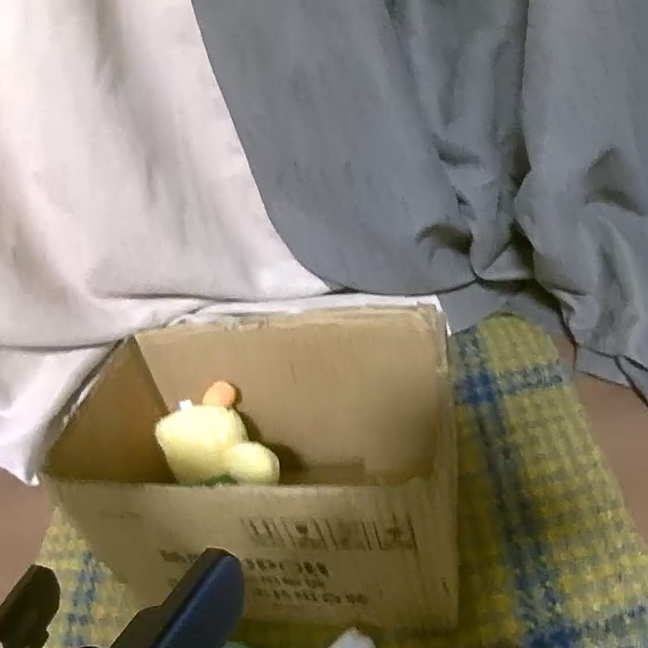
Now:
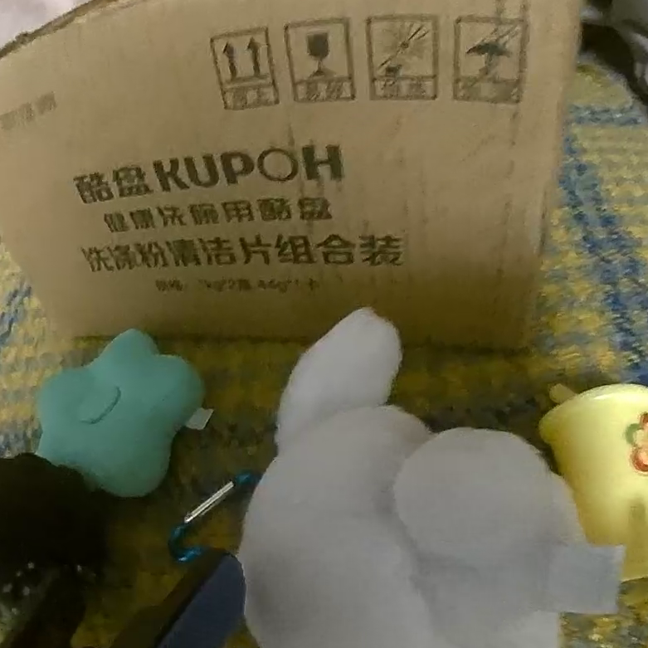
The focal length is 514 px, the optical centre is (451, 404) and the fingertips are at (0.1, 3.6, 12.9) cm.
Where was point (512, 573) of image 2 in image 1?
out of view
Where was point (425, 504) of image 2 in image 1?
out of view
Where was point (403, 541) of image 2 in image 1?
out of view
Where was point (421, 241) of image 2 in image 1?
[379, 596]
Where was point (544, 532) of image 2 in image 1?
out of view
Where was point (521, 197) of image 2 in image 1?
[429, 581]
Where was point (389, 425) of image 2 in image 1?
out of view
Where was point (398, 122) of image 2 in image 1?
[354, 557]
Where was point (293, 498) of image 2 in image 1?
out of view
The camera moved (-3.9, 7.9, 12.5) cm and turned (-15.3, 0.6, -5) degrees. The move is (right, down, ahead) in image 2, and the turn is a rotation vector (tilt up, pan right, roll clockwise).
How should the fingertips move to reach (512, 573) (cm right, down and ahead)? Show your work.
Match in image 1: out of view, so can't triangulate
Estimated depth ≈ 11.3 cm
Right of the camera ≈ 1.4 cm
Down from the camera ≈ 3.9 cm
Offset = (right, down, depth) - fingertips = (1.4, 3.9, 11.3) - (0.1, 3.6, 12.9) = (1.3, 0.3, -1.6) cm
Between the fingers? yes
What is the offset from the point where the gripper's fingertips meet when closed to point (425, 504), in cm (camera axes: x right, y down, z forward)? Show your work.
Match in image 1: out of view, so can't triangulate
Estimated depth ≈ 11.4 cm
Right of the camera = (x - centre x) * depth / focal length = (425 - 451) * 11.4 / 514 = -0.6 cm
Down from the camera = (y - centre y) * depth / focal length = (504 - 404) * 11.4 / 514 = 2.2 cm
Offset = (right, down, depth) - fingertips = (-0.6, 2.2, 11.4) - (0.1, 3.6, 12.9) = (-0.7, -1.4, -1.5) cm
Between the fingers? maybe
